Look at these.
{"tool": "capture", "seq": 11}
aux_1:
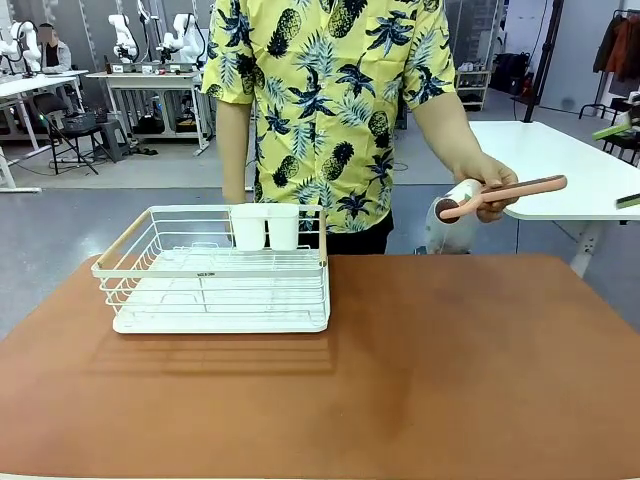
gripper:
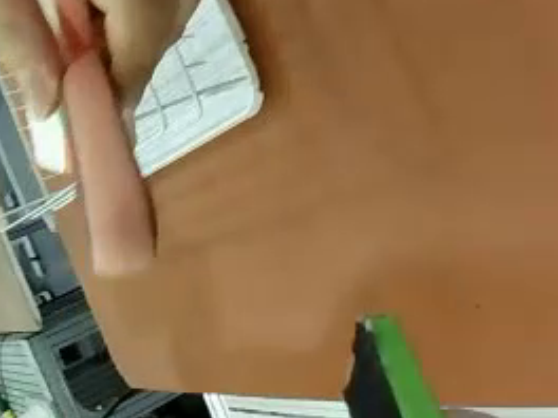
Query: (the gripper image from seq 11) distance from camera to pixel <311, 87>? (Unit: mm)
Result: 592
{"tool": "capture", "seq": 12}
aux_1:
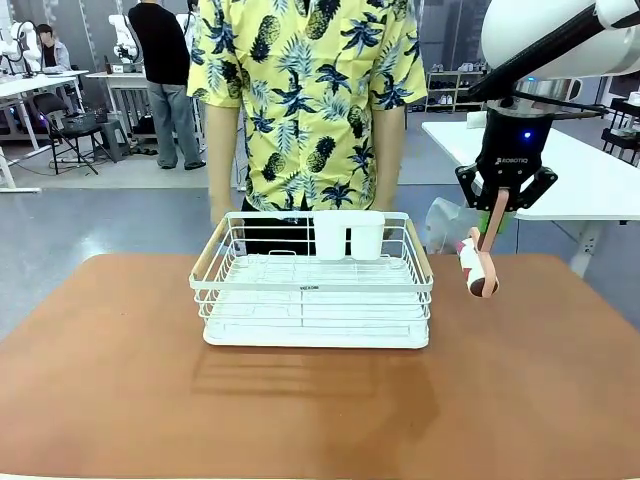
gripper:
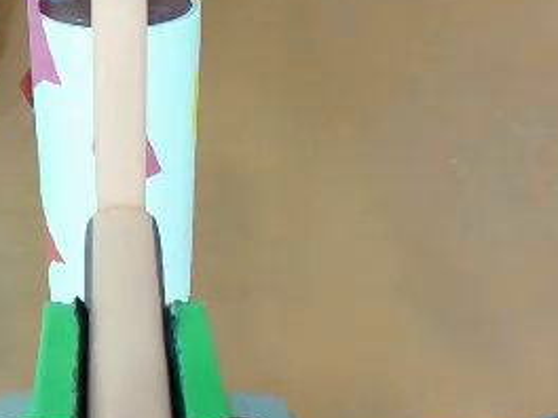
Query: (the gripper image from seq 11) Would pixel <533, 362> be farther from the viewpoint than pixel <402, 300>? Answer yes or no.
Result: no
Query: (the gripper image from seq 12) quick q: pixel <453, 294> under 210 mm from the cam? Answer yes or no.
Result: no
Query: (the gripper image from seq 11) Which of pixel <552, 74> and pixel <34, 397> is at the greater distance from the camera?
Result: pixel <34, 397>
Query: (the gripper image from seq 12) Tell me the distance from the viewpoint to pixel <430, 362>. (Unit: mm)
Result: 462
